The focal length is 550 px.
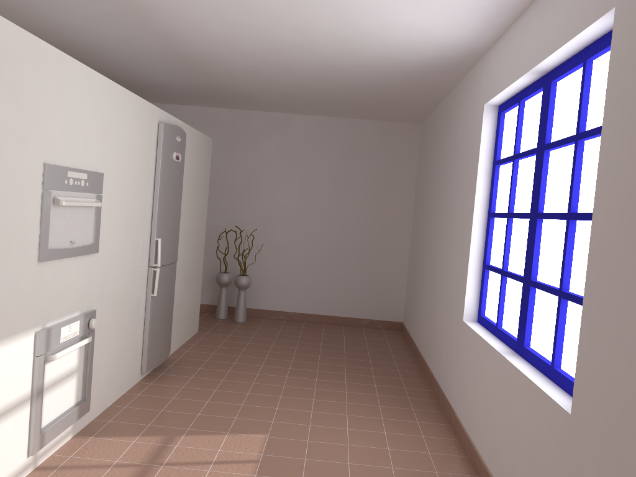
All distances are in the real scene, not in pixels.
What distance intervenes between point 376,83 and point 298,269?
2700 millimetres

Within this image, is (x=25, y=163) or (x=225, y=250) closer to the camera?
(x=25, y=163)

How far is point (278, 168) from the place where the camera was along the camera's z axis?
263 inches

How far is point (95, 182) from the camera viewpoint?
119 inches

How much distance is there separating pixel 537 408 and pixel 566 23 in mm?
1615

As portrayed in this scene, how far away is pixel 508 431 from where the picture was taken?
2.60 meters

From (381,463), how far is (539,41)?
2.33m

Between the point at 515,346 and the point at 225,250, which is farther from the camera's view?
the point at 225,250

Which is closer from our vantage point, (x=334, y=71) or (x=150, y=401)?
(x=150, y=401)

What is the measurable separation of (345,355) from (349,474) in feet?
7.87

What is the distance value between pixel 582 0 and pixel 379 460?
8.06 feet

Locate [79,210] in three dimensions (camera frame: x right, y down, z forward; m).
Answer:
(-1.24, -0.15, 2.88)

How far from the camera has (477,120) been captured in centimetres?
376

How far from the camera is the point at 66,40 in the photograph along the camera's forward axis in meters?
4.24

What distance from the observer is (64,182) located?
106 inches

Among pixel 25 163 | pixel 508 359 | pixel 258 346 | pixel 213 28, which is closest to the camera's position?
pixel 25 163

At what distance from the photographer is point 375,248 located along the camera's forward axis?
6670 mm

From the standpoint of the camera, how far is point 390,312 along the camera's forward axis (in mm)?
6698

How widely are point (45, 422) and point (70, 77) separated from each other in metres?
1.69

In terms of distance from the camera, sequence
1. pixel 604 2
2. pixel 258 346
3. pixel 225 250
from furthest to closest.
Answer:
pixel 225 250 > pixel 258 346 > pixel 604 2

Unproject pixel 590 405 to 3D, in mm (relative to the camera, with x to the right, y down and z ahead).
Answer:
(903, 553, 1826)

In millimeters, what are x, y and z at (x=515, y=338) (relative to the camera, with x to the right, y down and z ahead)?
(1052, 535, 2938)

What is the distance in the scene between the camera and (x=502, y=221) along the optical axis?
143 inches
